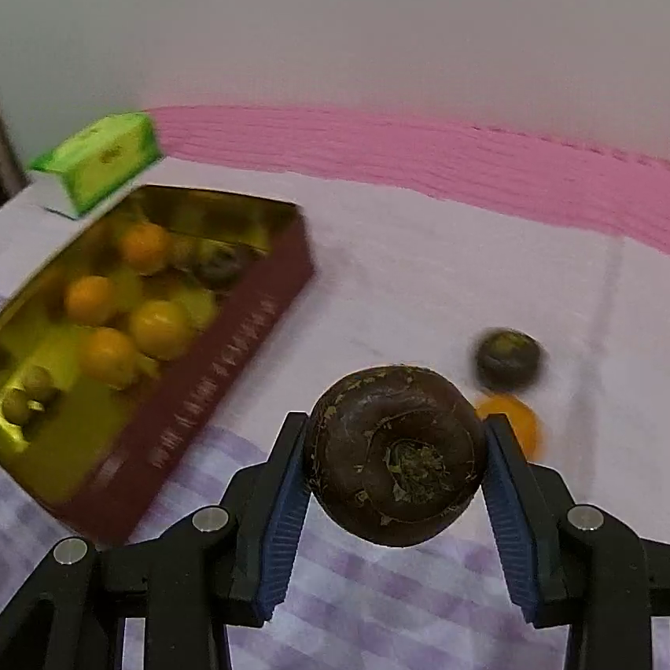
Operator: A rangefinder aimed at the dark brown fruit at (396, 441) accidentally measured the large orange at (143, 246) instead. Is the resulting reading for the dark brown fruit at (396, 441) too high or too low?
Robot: too high
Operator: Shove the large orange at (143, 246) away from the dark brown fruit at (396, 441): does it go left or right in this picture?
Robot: left
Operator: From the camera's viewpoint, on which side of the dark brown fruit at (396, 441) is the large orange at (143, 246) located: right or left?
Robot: left
